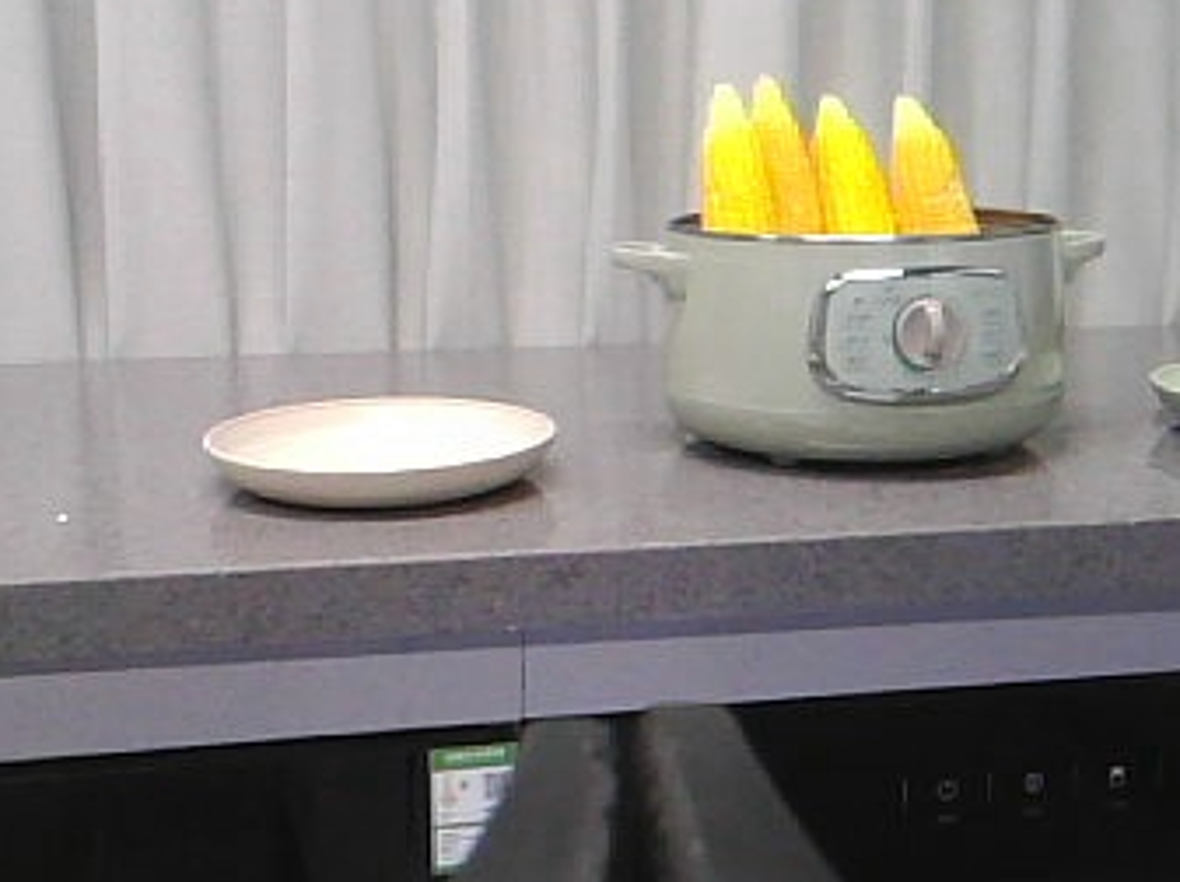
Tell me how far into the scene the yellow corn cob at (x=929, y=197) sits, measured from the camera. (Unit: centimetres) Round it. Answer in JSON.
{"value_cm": 109}
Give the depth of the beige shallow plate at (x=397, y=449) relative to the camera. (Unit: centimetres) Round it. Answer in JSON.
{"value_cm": 102}
